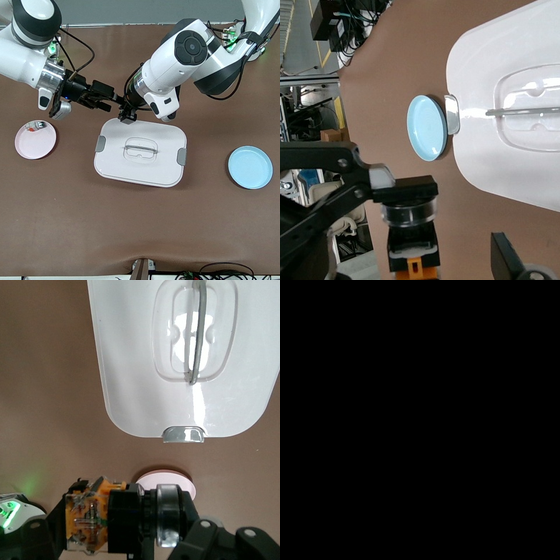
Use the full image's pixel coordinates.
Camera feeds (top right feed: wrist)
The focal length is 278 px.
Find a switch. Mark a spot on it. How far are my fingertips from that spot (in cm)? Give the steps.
Where the fingertips would meet: at (409, 238), depth ≈ 16.4 cm
Switch: at (411, 243), depth ≈ 14.9 cm
Ahead = object depth - fingertip depth = 14.9 - 16.4 = -1.5 cm
Right of the fingertips ≈ 0.2 cm
Down from the fingertips ≈ -0.3 cm
Distance = √(ahead² + right² + down²) = √((-1.5)² + 0.2² + (-0.3)²) = 1.5 cm
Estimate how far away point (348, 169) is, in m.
0.147
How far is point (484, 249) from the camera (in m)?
0.649
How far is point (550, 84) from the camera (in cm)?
29.9
